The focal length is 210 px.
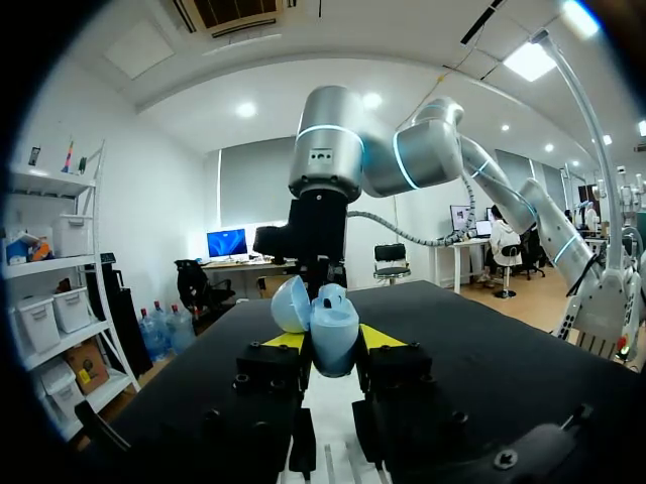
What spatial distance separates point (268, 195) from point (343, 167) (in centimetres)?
278.6

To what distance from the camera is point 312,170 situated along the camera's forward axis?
231mm

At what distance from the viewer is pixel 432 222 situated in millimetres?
2748

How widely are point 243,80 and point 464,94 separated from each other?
2348mm

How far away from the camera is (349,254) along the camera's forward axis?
280.0 cm

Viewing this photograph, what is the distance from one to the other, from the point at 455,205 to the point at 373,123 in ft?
10.10

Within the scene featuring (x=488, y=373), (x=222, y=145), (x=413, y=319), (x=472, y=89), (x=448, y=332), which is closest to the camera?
(x=488, y=373)

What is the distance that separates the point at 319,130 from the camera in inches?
9.41

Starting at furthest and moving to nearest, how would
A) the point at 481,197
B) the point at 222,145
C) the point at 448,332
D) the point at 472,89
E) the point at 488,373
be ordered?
the point at 481,197 > the point at 222,145 > the point at 472,89 > the point at 448,332 > the point at 488,373

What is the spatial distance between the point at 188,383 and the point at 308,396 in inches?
7.62

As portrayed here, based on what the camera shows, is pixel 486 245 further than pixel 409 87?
Yes

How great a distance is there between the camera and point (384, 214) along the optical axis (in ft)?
9.28

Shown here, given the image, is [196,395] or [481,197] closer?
[196,395]

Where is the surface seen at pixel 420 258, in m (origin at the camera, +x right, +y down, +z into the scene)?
(1.209, 0.173, 2.785)

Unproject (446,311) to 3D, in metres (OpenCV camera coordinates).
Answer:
(0.259, 0.149, 0.422)

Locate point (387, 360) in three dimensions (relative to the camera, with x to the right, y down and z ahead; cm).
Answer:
(2.1, 4.4, 7.2)

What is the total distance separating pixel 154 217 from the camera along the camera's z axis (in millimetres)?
1707

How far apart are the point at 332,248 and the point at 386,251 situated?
193.4cm

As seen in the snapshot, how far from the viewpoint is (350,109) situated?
251 millimetres

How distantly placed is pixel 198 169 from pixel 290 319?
3.38 m

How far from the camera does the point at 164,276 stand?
1.79m

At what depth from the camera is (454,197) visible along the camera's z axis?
9.040ft

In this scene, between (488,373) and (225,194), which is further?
(225,194)
